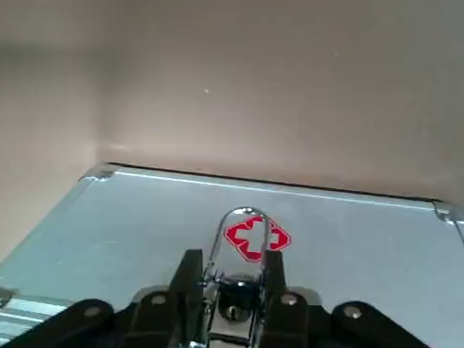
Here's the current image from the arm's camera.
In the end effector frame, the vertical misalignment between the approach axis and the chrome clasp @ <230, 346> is 2 cm down.
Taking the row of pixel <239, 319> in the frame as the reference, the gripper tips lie above it.
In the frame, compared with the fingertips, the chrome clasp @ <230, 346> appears lower.
